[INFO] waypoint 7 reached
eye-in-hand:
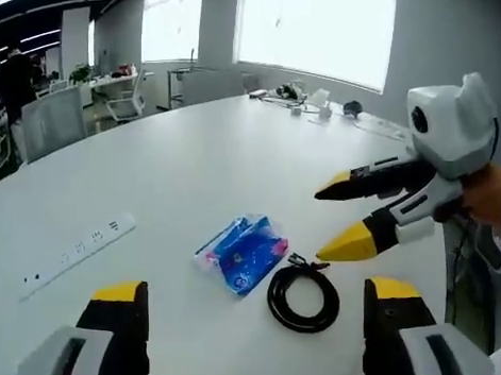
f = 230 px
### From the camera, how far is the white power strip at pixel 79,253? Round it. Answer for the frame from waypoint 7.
30 cm.

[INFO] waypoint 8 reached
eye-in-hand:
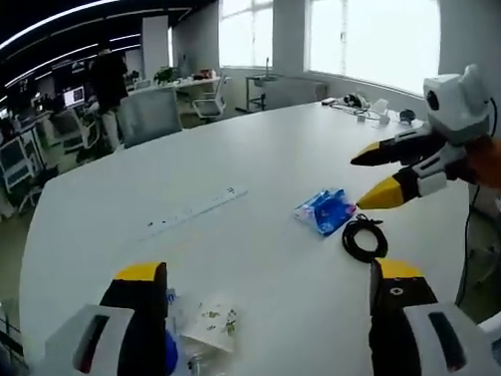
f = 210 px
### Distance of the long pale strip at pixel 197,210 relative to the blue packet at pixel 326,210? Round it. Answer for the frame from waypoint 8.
31 cm.

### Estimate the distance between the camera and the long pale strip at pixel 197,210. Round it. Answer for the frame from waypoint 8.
51 cm.

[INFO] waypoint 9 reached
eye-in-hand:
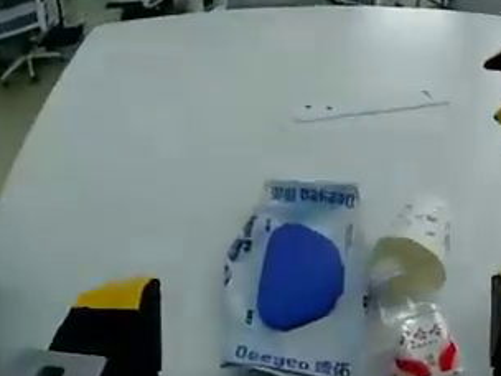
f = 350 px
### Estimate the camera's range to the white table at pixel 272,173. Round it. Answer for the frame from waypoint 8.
63 cm.

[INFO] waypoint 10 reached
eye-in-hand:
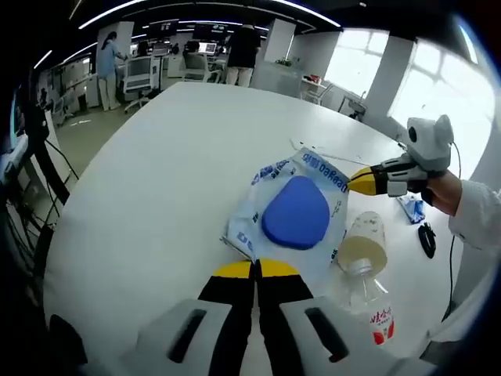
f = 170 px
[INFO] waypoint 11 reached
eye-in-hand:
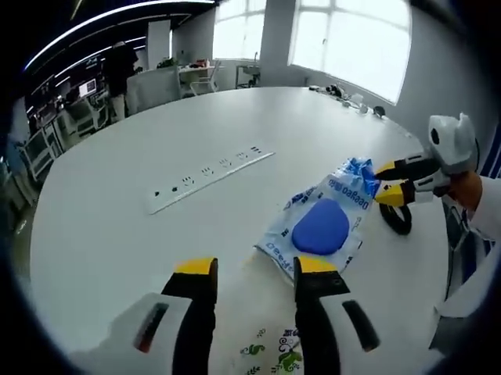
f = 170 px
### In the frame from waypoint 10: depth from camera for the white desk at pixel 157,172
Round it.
23 cm.

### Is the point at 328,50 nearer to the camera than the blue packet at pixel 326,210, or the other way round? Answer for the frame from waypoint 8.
The blue packet at pixel 326,210.

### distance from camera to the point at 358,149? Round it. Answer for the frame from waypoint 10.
51 cm.

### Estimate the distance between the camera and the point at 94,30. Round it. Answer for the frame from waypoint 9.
86 cm.

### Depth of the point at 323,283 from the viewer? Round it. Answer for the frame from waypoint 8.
33 cm.

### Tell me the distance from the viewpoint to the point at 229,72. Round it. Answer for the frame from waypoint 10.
211 cm.

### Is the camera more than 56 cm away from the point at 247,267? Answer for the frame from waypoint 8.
No.

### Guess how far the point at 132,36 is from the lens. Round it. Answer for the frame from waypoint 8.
404 cm.

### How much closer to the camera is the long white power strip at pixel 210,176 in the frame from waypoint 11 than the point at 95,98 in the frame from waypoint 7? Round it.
391 cm.

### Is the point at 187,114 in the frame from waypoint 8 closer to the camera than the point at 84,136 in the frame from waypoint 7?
No.

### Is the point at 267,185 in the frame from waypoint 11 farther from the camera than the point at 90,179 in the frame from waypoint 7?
No.

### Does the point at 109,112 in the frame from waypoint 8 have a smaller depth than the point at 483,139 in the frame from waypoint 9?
No.

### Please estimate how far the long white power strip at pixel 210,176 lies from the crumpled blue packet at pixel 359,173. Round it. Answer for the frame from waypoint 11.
30 cm.

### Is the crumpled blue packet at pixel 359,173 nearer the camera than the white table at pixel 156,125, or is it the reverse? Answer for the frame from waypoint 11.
The crumpled blue packet.

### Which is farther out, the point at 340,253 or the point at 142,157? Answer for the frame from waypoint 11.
The point at 142,157.

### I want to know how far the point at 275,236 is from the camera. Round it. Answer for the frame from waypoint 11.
20 cm.

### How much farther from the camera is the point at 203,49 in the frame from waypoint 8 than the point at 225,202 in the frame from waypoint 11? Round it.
410 cm.

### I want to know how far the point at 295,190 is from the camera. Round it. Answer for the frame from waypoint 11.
29 cm.

